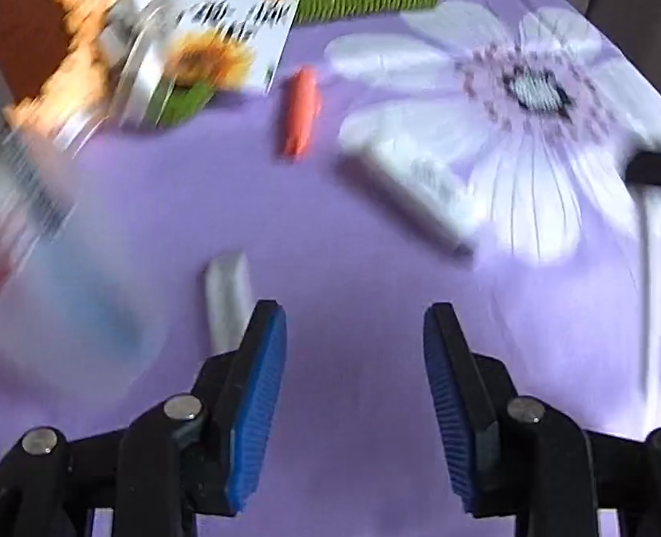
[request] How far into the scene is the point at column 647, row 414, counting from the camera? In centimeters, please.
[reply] Close to 17.7 centimeters.
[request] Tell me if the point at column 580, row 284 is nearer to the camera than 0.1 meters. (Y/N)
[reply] N
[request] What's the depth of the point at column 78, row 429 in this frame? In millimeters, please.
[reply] The camera is 180 millimeters from the point at column 78, row 429.
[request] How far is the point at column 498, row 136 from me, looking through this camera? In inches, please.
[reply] 10.3 inches, roughly.
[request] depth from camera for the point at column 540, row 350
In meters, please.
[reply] Depth: 0.197 meters.
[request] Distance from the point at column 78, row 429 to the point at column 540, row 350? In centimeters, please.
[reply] 19.9 centimeters
